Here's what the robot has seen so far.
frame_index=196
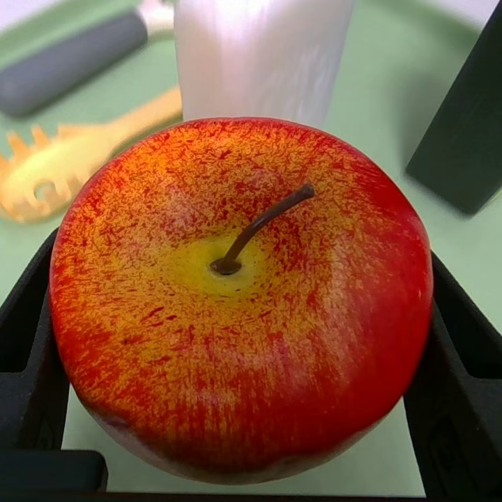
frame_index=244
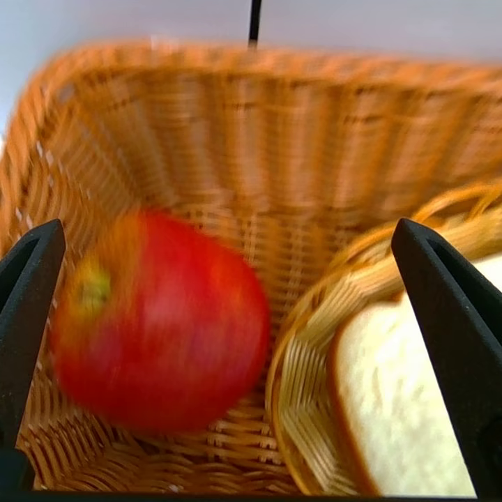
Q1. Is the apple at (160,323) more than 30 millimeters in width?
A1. yes

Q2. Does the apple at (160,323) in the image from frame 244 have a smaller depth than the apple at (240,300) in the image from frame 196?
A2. no

